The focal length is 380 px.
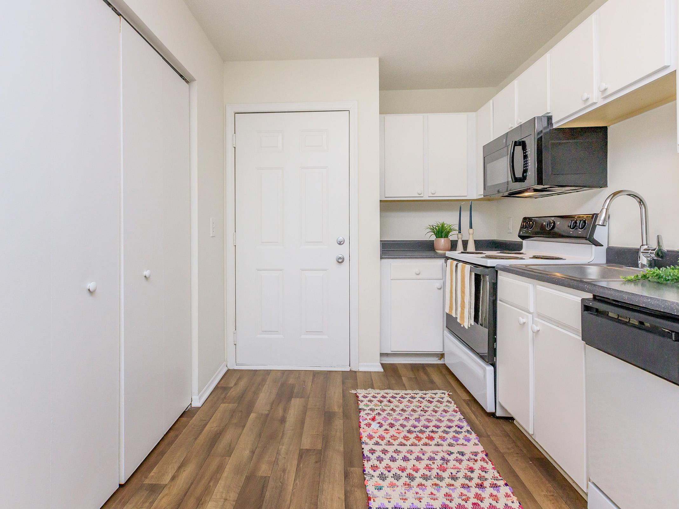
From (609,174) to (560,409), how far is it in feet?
4.37

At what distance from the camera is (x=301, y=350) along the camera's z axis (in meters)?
2.94

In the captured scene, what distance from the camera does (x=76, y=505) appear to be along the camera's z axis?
125 cm

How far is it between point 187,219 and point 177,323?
62 cm

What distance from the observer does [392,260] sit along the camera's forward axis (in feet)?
9.78

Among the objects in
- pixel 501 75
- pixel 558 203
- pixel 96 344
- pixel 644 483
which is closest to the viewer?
pixel 644 483

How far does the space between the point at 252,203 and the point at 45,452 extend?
206cm

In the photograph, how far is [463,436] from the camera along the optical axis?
6.30 feet

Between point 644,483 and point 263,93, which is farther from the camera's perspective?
point 263,93

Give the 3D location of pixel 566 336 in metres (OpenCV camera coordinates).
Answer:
(0.89, 0.32, 1.49)

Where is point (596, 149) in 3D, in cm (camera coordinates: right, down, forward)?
(141, -58, 210)

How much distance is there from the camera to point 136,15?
5.19 ft

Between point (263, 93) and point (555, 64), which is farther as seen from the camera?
point (263, 93)

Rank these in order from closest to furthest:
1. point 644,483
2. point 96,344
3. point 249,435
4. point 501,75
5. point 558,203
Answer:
point 644,483
point 96,344
point 249,435
point 558,203
point 501,75

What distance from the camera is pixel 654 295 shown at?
1089mm

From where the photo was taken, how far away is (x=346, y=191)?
2.89 metres

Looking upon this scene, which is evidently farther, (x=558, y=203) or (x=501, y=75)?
(x=501, y=75)

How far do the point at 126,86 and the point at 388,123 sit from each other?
82.1 inches

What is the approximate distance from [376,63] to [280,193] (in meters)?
1.23

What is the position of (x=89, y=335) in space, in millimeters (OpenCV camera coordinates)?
(-901, 292, 1330)

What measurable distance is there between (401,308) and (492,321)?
3.05ft

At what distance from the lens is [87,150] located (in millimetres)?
1320

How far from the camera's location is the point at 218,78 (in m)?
2.75
